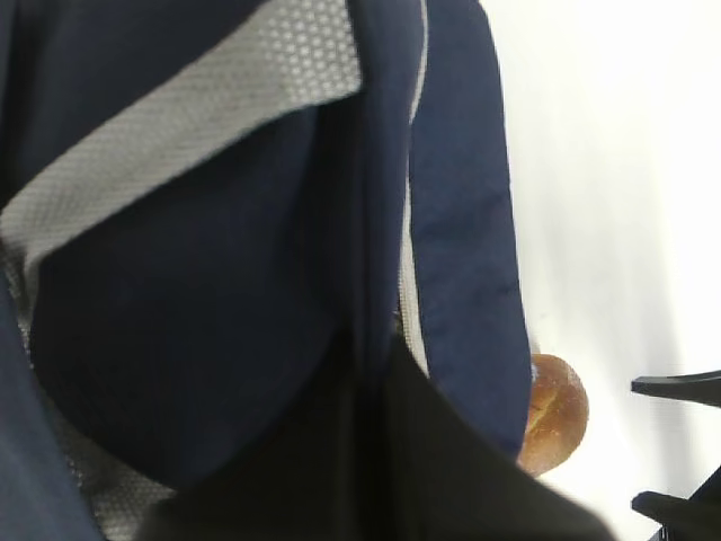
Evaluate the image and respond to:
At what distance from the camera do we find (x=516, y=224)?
0.424 metres

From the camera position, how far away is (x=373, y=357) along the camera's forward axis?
0.104m

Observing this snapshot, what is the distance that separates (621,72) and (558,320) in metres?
0.223

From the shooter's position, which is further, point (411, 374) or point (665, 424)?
point (665, 424)

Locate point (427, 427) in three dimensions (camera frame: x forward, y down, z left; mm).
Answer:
(80, 25, -10)

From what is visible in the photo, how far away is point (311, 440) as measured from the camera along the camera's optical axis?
0.075 m

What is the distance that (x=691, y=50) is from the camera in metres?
0.536

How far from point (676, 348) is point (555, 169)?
0.763 feet

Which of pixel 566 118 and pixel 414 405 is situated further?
pixel 566 118

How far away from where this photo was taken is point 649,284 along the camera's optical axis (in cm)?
51.0

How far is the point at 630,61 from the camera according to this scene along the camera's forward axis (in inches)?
19.28

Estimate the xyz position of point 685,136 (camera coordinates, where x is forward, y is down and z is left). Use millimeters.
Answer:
(533, -110, -310)

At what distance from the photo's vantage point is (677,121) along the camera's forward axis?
52.6 cm

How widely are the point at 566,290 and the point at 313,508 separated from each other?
0.432 m

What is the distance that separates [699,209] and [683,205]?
2.8 cm

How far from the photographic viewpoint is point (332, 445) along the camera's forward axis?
0.074m

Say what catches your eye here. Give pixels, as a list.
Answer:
- bread [554, 411]
